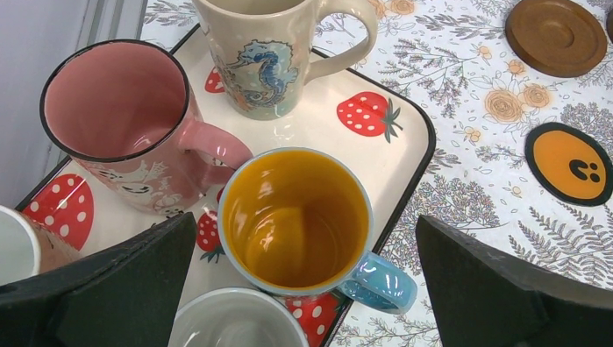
Estimate the distance from the camera to point 574,316. Use metres.
Answer: 0.060 meters
Now find how far the blue mug seen at 295,216 is from point 233,228. Use metres.
Answer: 0.088 meters
Quick one: point 243,166 or the pink mug seen at 124,120, which is farther out from the camera?
Answer: the pink mug seen at 124,120
